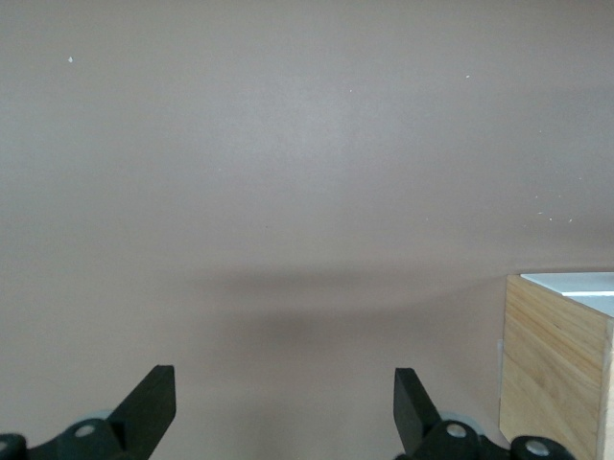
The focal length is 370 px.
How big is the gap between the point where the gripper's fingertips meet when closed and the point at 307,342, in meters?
0.428

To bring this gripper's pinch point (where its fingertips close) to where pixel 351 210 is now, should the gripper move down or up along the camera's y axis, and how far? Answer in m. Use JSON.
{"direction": "up", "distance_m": 0.097}

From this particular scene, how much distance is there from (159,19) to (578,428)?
73.5cm

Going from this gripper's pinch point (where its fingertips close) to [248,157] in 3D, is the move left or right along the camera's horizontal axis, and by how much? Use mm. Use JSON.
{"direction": "left", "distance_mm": 78}

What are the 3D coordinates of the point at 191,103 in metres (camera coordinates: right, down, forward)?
(-0.170, -0.188, 0.529)

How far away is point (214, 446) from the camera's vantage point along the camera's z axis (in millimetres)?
605

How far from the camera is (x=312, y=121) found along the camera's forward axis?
53.0 cm

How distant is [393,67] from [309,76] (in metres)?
0.119

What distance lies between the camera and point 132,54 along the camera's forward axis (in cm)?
52.1

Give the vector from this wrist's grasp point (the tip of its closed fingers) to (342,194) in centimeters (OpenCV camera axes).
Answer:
(5.7, -12.1, 38.0)

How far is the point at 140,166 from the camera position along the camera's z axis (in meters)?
0.544

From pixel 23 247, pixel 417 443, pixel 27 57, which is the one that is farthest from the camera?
pixel 23 247

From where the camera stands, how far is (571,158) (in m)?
0.533

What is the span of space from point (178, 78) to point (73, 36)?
15.8 cm

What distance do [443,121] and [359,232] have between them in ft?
0.652

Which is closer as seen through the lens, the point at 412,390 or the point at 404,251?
the point at 412,390

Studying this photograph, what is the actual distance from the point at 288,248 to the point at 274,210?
61 mm

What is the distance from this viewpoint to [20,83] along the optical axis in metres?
0.530

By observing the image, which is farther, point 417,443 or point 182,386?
point 182,386

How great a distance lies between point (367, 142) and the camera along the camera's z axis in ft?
1.749

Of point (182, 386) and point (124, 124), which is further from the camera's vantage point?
point (182, 386)

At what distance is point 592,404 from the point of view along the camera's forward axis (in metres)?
0.392

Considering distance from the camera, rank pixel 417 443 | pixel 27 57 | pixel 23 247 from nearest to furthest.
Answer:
pixel 417 443 → pixel 27 57 → pixel 23 247

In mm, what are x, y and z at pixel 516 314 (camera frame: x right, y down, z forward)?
(302, 118, 539)

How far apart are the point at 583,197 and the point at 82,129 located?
73.9 cm

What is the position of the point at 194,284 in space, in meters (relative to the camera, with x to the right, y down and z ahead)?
(-0.177, 0.077, 0.568)

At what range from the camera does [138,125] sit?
1.756 feet
